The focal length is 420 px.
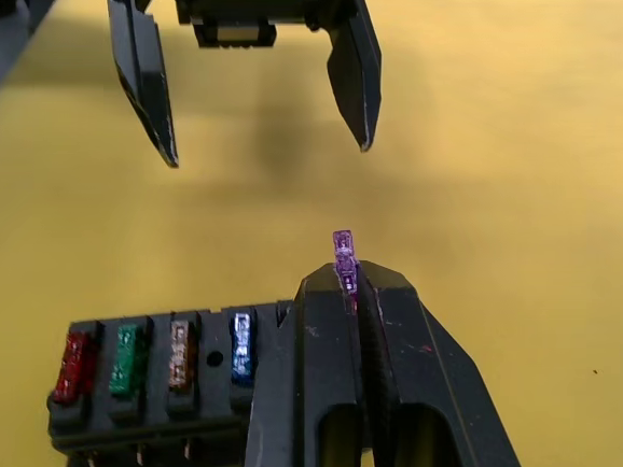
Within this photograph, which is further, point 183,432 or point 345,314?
point 183,432

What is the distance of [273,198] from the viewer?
0.199m

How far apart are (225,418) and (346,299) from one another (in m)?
0.066

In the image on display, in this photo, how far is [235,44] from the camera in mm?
201

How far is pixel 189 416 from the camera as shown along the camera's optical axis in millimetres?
117

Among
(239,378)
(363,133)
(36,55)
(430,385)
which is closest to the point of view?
(430,385)

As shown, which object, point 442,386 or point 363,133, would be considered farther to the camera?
point 363,133

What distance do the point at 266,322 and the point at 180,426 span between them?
38mm

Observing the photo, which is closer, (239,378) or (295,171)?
(239,378)

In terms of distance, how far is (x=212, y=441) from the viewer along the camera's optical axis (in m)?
0.124

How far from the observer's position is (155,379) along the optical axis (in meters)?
0.124

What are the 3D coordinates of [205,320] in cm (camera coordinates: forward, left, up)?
(13.6, 3.5, -2.8)

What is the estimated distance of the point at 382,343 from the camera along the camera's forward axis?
0.067 m

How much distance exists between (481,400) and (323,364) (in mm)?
24

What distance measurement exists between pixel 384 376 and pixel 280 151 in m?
0.170

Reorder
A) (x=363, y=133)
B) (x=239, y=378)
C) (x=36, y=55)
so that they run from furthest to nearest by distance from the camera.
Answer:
(x=36, y=55), (x=363, y=133), (x=239, y=378)

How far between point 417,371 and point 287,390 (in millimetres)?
20

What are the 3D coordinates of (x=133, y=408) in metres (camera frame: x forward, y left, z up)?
(0.114, 0.049, -0.048)

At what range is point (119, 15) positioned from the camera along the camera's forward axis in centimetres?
14.6

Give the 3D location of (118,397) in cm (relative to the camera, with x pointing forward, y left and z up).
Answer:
(11.5, 5.4, -4.6)

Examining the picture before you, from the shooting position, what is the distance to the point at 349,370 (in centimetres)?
6.2

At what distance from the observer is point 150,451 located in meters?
0.124
